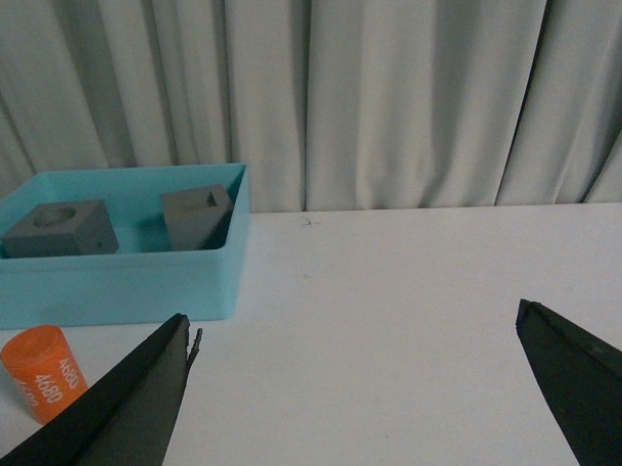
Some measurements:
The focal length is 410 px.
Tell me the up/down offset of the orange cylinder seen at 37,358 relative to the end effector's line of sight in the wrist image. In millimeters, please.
Down: 187 mm
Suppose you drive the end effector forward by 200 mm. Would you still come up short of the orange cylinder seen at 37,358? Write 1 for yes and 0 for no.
0
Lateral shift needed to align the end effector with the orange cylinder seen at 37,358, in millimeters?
Left: 225 mm
